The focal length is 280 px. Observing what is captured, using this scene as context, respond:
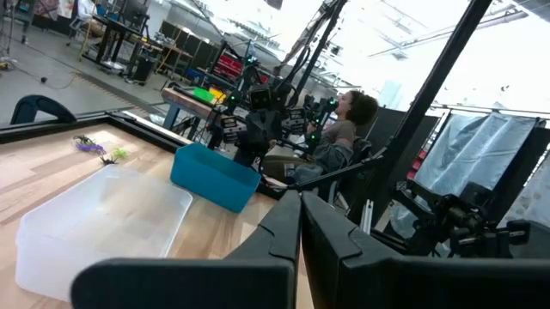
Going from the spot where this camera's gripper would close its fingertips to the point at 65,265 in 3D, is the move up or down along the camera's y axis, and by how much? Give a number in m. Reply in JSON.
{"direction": "down", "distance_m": 0.079}

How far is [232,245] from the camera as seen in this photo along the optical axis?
47.1cm

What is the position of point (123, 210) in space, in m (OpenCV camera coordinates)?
(-0.233, 0.082, 0.420)

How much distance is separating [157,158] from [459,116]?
2850 mm

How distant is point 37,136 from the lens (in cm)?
49.6

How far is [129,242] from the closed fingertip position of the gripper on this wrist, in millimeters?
341

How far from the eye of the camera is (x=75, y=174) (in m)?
0.45

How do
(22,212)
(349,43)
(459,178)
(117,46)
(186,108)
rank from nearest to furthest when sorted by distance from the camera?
(22,212), (186,108), (459,178), (349,43), (117,46)

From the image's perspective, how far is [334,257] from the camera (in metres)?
0.06

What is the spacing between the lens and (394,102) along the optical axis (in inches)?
172.88

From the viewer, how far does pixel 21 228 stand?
0.24m

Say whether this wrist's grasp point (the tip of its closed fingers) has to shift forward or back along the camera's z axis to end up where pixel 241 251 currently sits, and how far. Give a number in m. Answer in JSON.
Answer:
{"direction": "back", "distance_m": 0.047}

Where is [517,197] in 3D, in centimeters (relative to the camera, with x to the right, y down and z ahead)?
(175.2, 29.8, 200.0)

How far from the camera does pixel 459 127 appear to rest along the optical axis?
2.59 metres

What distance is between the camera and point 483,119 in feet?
7.98

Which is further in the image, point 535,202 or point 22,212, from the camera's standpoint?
point 535,202

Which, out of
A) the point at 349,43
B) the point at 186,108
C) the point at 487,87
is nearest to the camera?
the point at 186,108

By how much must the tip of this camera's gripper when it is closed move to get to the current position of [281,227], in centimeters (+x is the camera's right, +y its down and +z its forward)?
(-0.9, -0.1, -3.7)

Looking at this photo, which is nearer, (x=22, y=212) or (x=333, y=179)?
(x=22, y=212)

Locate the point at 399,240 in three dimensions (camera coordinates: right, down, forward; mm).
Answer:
(390, 268, 883)

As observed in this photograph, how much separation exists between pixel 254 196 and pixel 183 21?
487.9cm

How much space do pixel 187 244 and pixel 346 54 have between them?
452.7cm

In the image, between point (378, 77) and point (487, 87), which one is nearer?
point (487, 87)

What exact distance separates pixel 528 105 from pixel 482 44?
959 millimetres

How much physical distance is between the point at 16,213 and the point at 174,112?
155.9 cm

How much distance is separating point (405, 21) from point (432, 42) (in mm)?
509

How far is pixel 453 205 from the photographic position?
0.79m
